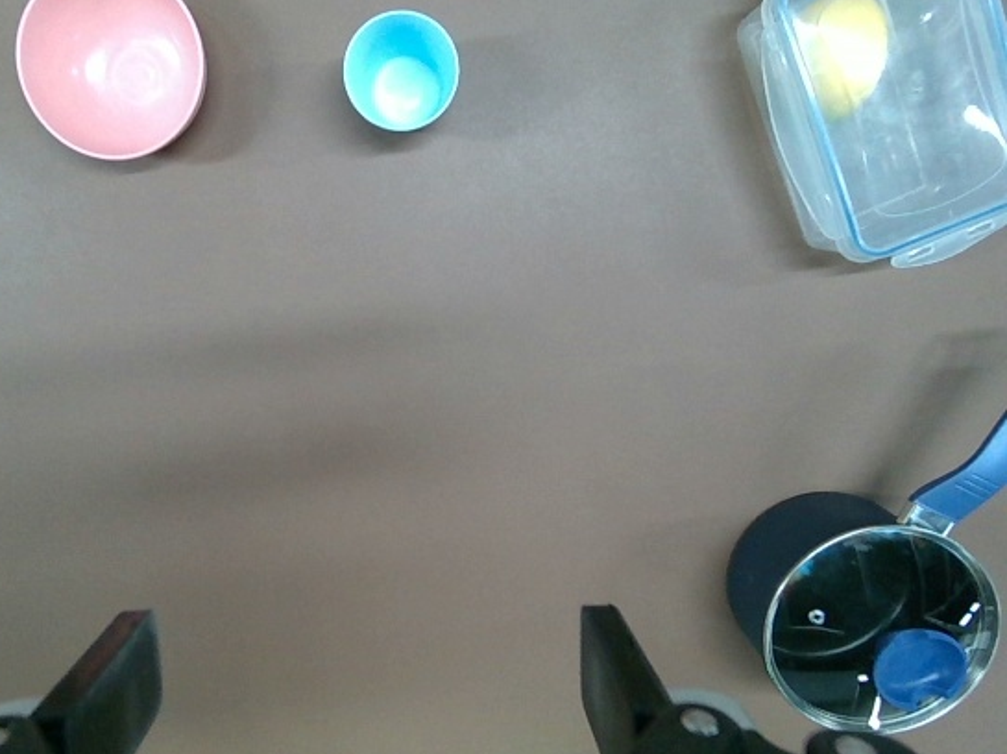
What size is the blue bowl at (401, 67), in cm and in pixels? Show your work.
Real size ≈ 8.4 cm
Opposite edges: (401, 12), (401, 130)
Size in the image = 130 − 12 = 118 px
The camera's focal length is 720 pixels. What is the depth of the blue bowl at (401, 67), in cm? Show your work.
Depth = focal length × real size / size in the image = 720 × 8.4 / 118 = 51.3 cm
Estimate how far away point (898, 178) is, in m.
0.518
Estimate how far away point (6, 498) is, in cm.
62.6
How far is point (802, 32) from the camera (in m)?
0.480
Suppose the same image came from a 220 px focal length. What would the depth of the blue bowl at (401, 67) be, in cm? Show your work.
Depth = focal length × real size / size in the image = 220 × 8.4 / 118 = 15.7 cm
